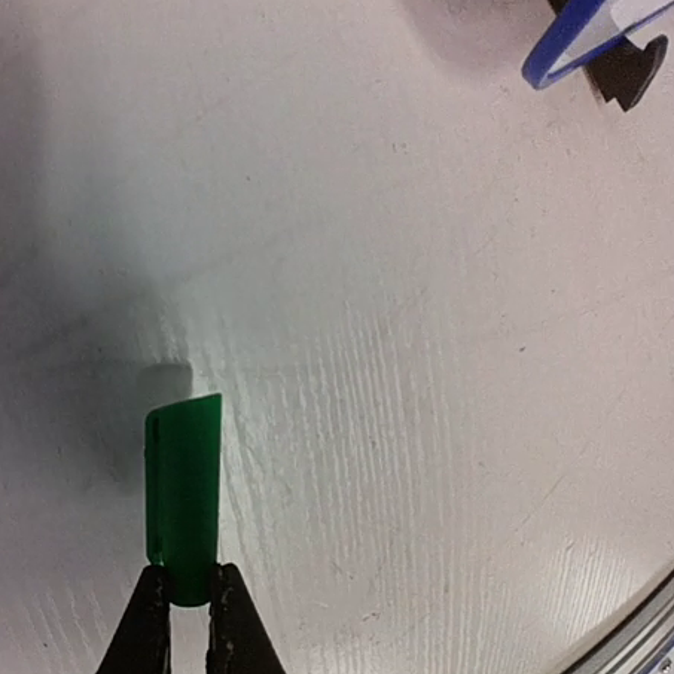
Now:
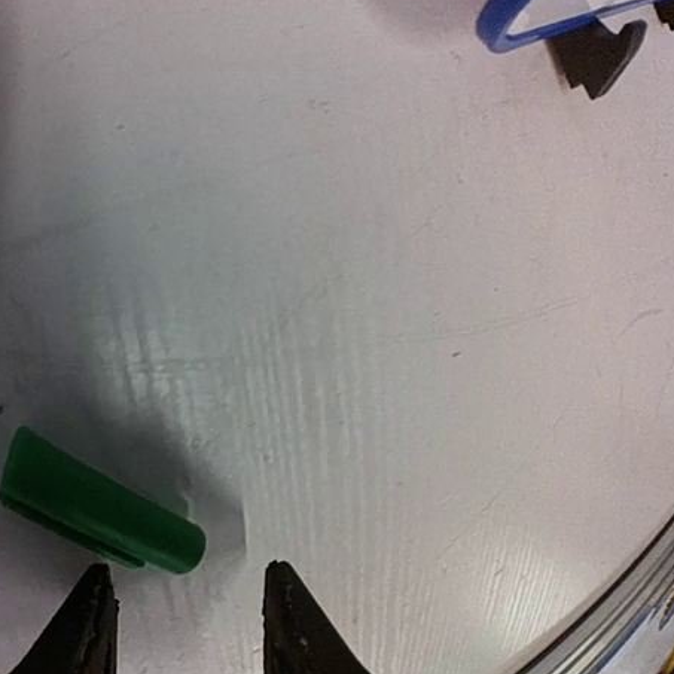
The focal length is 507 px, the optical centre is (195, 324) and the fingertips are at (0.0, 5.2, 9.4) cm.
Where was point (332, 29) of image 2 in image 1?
[403, 79]
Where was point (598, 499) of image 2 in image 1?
[658, 478]
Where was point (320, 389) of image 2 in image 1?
[414, 383]
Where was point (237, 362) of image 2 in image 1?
[349, 365]
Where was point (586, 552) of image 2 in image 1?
[651, 531]
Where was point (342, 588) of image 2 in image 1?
[436, 559]
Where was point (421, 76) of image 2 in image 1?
[477, 112]
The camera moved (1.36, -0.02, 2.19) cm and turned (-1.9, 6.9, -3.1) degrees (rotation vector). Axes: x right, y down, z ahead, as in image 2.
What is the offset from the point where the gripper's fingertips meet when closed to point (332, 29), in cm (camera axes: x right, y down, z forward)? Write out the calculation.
In image 1: (403, 79)
Lens distortion: too large to triangulate
Depth by eye ≈ 9.5 cm
Right of the camera ≈ 3.0 cm
Down from the camera ≈ -6.4 cm
Offset = (right, down, depth) − fingertips = (3.0, -6.4, 9.5) − (0.0, 5.2, 9.4) = (3.0, -11.6, 0.1) cm
Would the fingertips close on that exact spot? no
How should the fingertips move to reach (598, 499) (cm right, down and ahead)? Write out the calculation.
In image 1: (658, 478)
Lens distortion: too large to triangulate
Depth by eye ≈ 16.9 cm
Right of the camera ≈ 18.2 cm
Down from the camera ≈ 7.9 cm
Offset = (right, down, depth) − fingertips = (18.2, 7.9, 16.9) − (0.0, 5.2, 9.4) = (18.2, 2.7, 7.5) cm
Would the fingertips close on that exact spot? no
